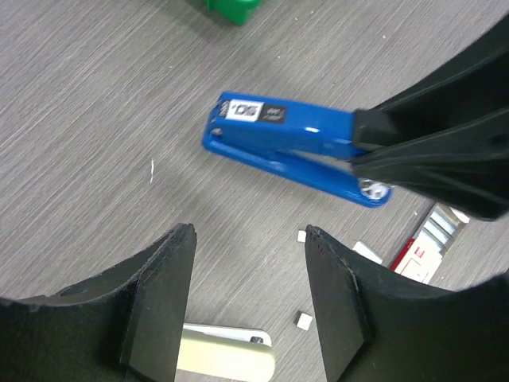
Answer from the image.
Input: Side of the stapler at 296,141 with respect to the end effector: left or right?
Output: right
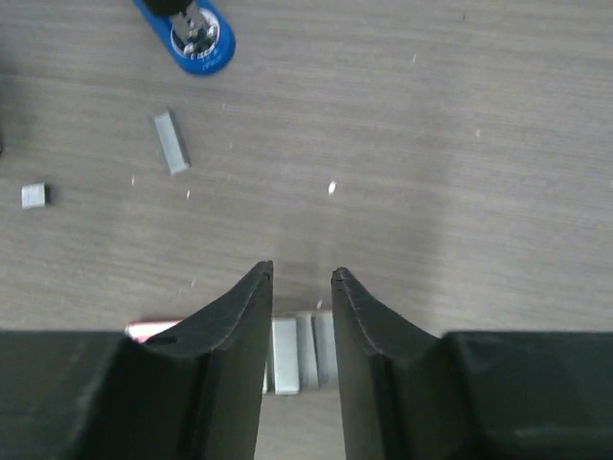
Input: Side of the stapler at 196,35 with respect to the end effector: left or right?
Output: left
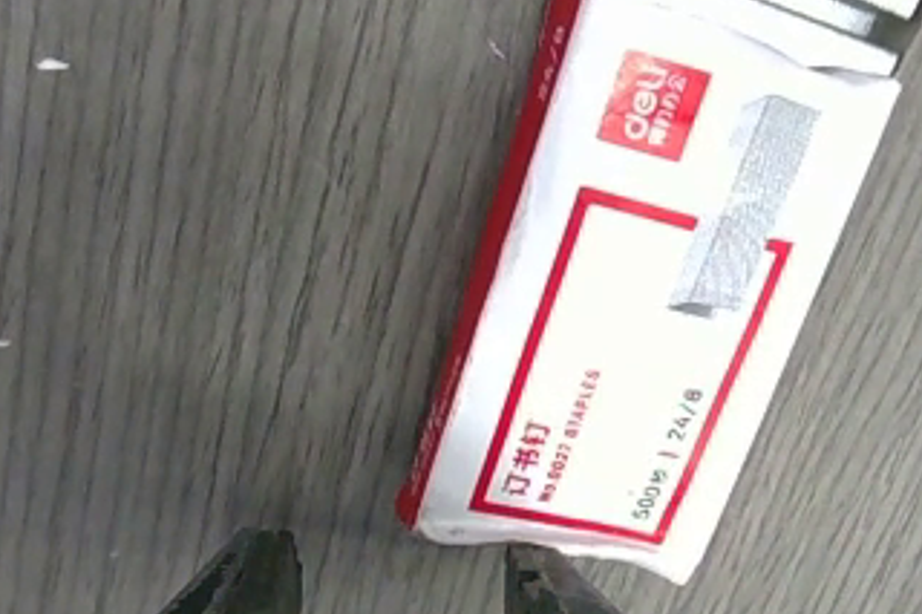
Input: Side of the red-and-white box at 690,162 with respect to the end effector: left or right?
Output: right
